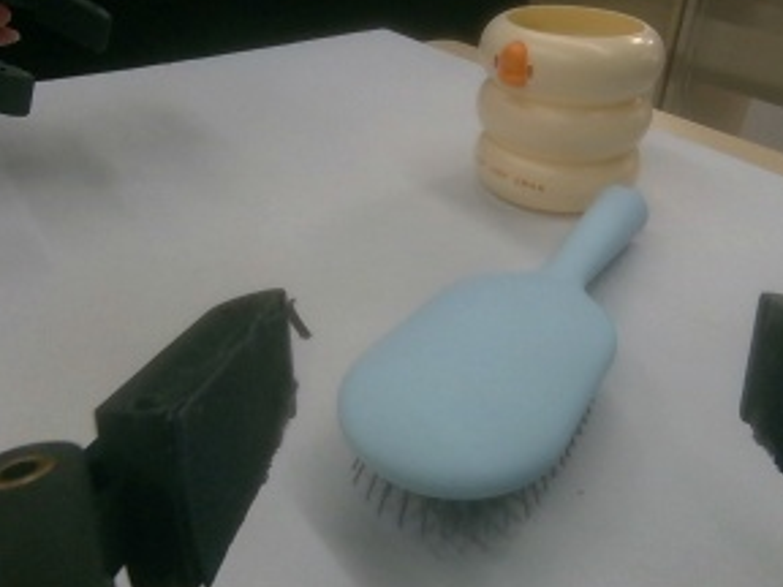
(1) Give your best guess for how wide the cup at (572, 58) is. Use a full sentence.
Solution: The cup at (572, 58) has a width of 3.8in.
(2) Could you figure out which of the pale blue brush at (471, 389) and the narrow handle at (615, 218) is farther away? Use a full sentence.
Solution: Between the pale blue brush at (471, 389) and the narrow handle at (615, 218), the greater distance from the camera belongs to the narrow handle.
